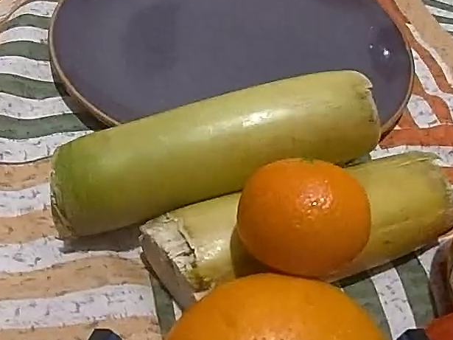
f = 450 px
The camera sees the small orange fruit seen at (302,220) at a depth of eleven centimetres.
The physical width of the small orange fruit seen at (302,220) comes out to three centimetres.
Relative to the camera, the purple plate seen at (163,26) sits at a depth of twenty-two centimetres.
